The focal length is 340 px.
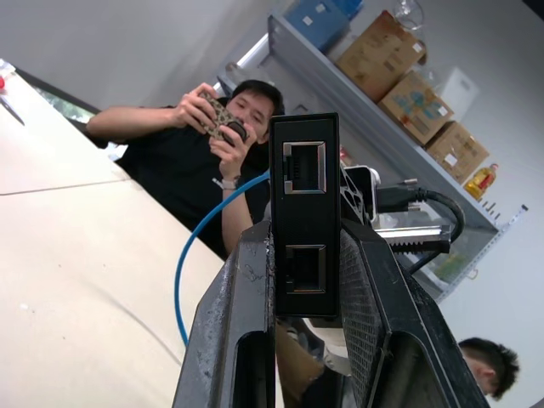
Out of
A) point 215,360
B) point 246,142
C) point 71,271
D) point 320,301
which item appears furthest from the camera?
point 246,142

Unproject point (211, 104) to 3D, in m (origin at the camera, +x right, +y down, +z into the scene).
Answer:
(-0.124, -0.210, 0.693)

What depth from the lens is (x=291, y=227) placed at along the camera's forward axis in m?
0.093

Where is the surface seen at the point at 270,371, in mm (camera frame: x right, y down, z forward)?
(0, 31, 63)

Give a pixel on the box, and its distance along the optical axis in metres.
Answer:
(304, 212), 0.093 metres

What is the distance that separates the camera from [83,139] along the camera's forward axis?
65.4cm

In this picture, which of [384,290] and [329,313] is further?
[329,313]

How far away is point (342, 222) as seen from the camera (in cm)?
9.5

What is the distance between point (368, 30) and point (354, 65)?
14.7 centimetres

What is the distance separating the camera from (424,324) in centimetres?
6.1

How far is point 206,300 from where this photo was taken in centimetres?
6.9

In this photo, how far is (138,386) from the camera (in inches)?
10.09

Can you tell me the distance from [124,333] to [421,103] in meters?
1.373

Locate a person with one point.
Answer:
(213, 161)

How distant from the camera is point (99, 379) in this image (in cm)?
23.4

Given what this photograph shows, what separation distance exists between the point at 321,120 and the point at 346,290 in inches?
1.86

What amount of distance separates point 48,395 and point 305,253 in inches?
8.05

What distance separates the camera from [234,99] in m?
1.058

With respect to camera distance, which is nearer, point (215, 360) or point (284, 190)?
point (215, 360)
